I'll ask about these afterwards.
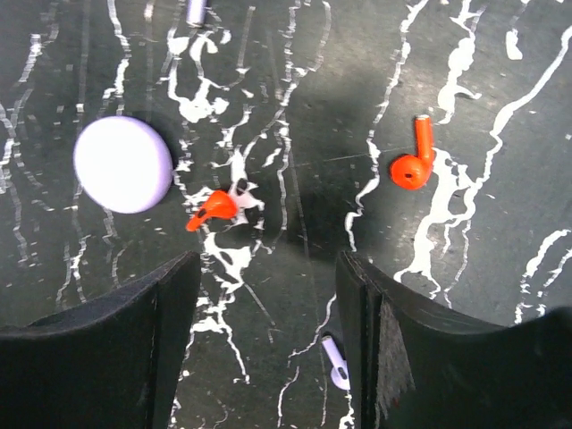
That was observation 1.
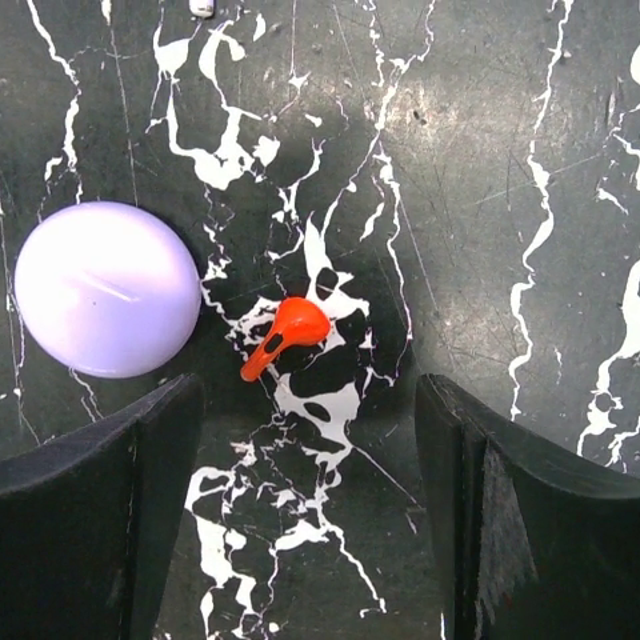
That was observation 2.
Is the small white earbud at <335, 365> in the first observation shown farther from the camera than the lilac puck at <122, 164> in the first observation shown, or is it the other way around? The small white earbud.
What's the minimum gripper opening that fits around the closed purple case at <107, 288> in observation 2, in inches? Roughly 1.9 inches.
